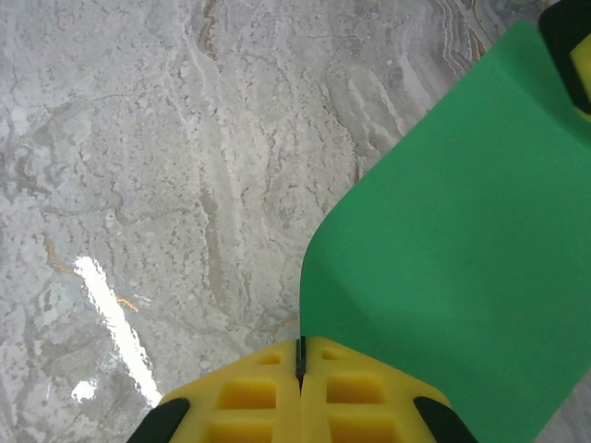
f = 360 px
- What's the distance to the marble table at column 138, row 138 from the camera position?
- Looks like 143 mm.
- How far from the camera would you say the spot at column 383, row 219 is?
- It's 132 mm away.
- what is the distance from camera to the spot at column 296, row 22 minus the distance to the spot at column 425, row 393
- It's 92 mm deeper.
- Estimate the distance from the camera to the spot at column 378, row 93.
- 147 mm.
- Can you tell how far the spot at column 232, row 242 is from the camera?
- Somewhere near 132 mm.
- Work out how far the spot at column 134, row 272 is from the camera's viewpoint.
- 129 mm or so.
